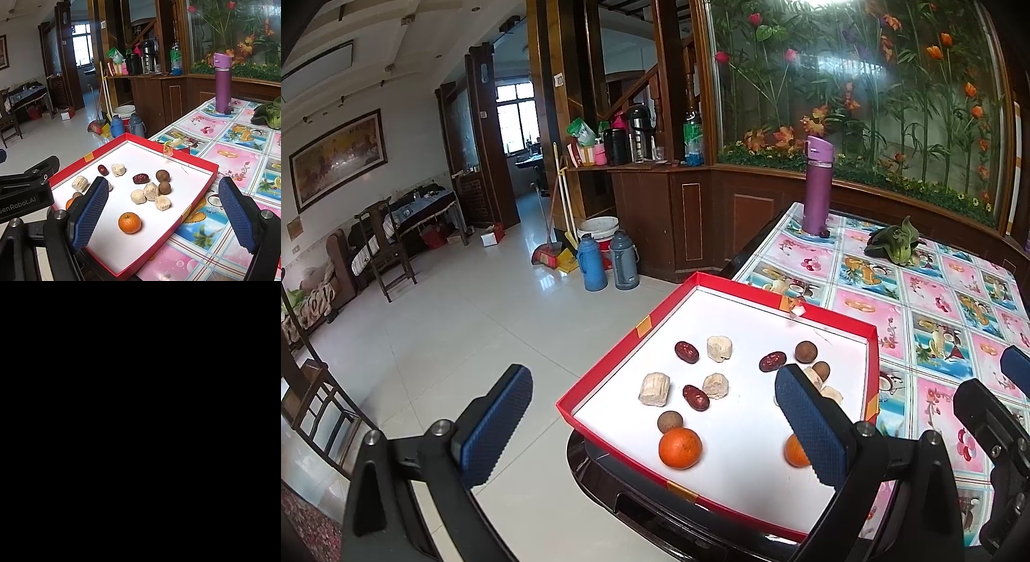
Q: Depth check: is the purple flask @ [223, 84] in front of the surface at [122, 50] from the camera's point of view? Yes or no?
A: Yes
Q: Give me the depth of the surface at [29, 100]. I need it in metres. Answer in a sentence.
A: The distance between the lens and the surface at [29, 100] is 2.93 meters.
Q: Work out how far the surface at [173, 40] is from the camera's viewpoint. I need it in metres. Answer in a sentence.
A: The surface at [173, 40] has a depth from the camera of 1.54 meters.
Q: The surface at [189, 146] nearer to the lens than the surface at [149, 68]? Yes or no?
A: Yes
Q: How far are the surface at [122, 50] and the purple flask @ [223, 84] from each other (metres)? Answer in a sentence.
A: Between the surface at [122, 50] and the purple flask @ [223, 84], the distance is 1.87 meters.
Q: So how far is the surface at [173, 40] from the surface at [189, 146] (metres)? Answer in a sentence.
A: The segment joining the surface at [173, 40] and the surface at [189, 146] has a length of 1.51 meters.
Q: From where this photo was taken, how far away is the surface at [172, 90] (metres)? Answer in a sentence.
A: Along the camera's viewing axis, the surface at [172, 90] is 1.56 meters out.
